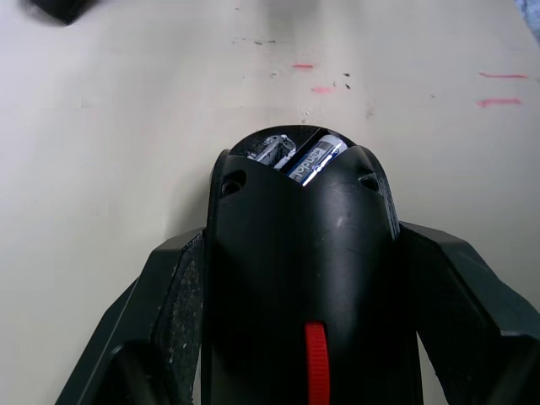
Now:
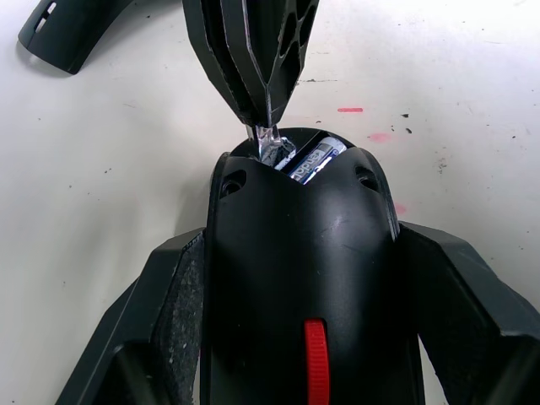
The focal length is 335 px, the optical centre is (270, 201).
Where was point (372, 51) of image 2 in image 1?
out of view
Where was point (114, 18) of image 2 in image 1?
out of view
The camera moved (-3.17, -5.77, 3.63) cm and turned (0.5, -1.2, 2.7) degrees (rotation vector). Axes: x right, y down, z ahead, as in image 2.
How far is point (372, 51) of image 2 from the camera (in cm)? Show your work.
In image 1: out of view, so can't triangulate
Depth ~ 17.3 cm
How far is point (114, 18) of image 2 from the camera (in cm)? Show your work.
In image 1: out of view, so can't triangulate
Depth ~ 18.3 cm
